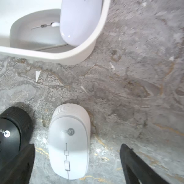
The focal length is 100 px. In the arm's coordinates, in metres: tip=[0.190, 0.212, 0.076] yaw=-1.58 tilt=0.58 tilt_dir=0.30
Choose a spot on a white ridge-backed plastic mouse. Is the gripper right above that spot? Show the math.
White ridge-backed plastic mouse: at (69, 127)
Where the gripper would land: (83, 134)
Offset right in the image: about -0.018 m
Offset up in the image: about 0.008 m
Image right, in the arm's axes = (cos(yaw), sin(yaw)) = (cos(-1.58), sin(-1.58)) = (-0.009, -1.000)
Image up, in the arm's axes = (-sin(yaw), cos(yaw)) = (1.000, -0.009)
Move = offset right * image right + offset up * image up = -0.018 * (-0.009, -1.000) + 0.008 * (1.000, -0.009) = (0.008, 0.018) m
Goal = tip + move = (0.190, 0.212) + (0.008, 0.018) = (0.198, 0.230) m
Distance to move = sqrt(0.008^2 + 0.018^2) = 0.01970 m
Lined up (within 0.02 m)? 0.01970 < 0.02, so yes
